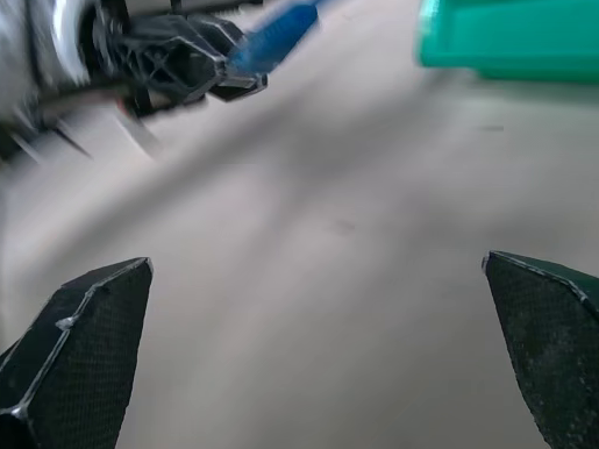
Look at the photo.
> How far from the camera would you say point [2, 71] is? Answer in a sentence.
From the viewpoint of this photo, point [2, 71] is 234 mm away.
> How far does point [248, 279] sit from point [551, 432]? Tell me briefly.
The estimated distance from point [248, 279] to point [551, 432] is 141 mm.
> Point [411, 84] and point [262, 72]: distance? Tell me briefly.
The distance of point [411, 84] from point [262, 72] is about 140 mm.
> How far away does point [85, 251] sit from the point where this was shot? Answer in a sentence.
The distance from the camera to point [85, 251] comes out to 317 mm.
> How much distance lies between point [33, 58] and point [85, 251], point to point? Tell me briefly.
Point [33, 58] and point [85, 251] sit about 136 mm from each other.
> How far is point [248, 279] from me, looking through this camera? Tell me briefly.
The range from the camera to point [248, 279] is 204 mm.
